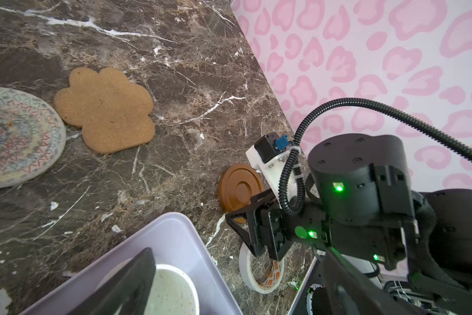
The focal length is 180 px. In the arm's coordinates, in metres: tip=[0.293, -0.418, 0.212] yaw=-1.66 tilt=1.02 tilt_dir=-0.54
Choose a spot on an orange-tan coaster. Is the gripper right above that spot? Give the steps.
Orange-tan coaster: at (103, 104)
Where the gripper would land: (150, 248)
Gap right in the image: about -0.096 m
Gap up in the image: about 0.176 m
Image right, in the arm's axes = (cos(yaw), sin(yaw)) = (cos(-1.66), sin(-1.66)) = (-0.089, -0.996)
Image up, in the arm's axes = (-sin(yaw), cos(yaw)) = (0.996, -0.089)
Move = gap right * image right + gap up * image up = -0.096 * (-0.089, -0.996) + 0.176 * (0.996, -0.089) = (0.184, 0.080) m
Goal = tip + move = (0.293, -0.418) + (0.184, 0.080) = (0.477, -0.338) m
Length of the move = sqrt(0.184^2 + 0.080^2) = 0.201 m
Lined up (within 0.02 m)? 0.201 >= 0.02, so no
